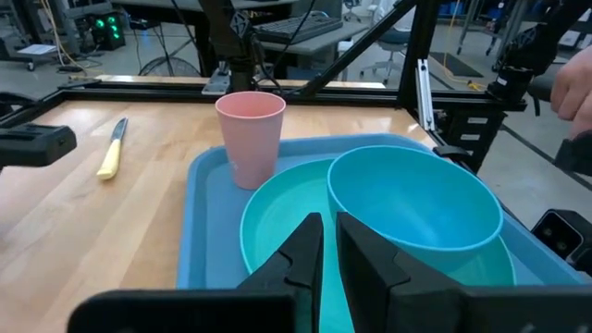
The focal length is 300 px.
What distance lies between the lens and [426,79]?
0.600 meters

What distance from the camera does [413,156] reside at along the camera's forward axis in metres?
0.318

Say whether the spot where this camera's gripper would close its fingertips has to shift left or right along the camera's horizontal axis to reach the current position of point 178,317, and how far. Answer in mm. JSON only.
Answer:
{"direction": "left", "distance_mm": 25}

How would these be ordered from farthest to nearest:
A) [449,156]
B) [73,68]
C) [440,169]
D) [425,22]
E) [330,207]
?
[73,68], [425,22], [449,156], [440,169], [330,207]

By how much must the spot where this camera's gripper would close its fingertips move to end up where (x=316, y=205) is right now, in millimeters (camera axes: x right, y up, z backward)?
(11, -23, -240)

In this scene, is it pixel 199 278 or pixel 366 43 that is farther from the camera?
pixel 366 43

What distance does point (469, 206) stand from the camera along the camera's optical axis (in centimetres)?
27.6

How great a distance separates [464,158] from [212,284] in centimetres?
42.6

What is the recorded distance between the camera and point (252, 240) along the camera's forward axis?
0.940 feet

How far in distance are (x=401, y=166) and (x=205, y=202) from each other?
0.756 ft

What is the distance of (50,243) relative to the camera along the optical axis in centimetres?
30.0

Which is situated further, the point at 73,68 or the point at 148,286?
the point at 73,68

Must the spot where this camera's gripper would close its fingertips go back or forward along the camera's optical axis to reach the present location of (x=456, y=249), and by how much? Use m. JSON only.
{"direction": "forward", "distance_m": 0.095}

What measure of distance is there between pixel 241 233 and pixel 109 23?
5.466m

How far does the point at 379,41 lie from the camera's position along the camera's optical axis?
2.626 metres

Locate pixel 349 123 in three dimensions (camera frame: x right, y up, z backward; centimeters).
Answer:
(9.8, 9.0, -58.2)

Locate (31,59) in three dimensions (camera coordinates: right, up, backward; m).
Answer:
(-3.320, 1.369, -3.691)

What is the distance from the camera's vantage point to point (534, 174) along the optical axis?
84.23 inches

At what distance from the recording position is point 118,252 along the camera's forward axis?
29.5cm

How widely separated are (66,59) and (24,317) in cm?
490.2

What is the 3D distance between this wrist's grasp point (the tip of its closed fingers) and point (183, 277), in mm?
186

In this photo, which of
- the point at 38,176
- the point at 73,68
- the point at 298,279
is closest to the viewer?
the point at 298,279

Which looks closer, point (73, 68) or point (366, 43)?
point (366, 43)

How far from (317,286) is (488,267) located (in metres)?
0.271

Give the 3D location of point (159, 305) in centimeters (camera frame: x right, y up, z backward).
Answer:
(-1.7, -1.6, -3.6)

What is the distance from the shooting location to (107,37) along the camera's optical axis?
4.445 m

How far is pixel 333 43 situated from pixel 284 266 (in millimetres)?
1027
